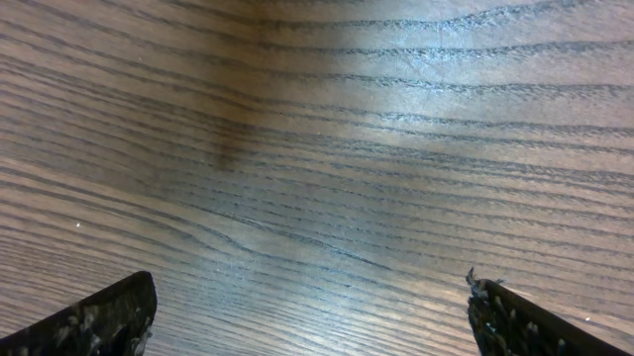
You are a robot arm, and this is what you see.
1. What distance separates pixel (x=593, y=70) from the camera? Round it.
11 cm
2. What's the depth of pixel (x=497, y=310) in this frame? Round it.
8 cm
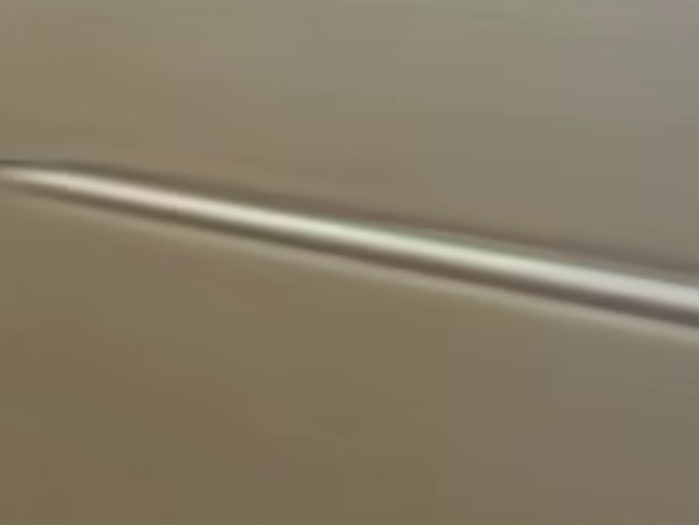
3. What distance separates pixel (x=687, y=8) from the camera? Round it.
43 cm
4. What's the depth of pixel (x=8, y=226) in this frame? Round it.
56 cm
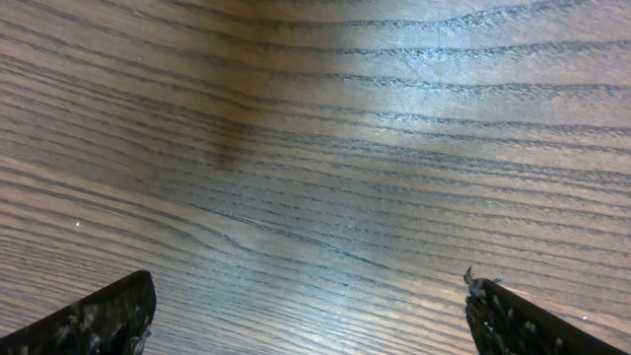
5. What distance separates pixel (x=94, y=177) from the camera? Round it.
13 cm
6. What's the depth of pixel (x=478, y=117) in this frame? Round it.
12 cm
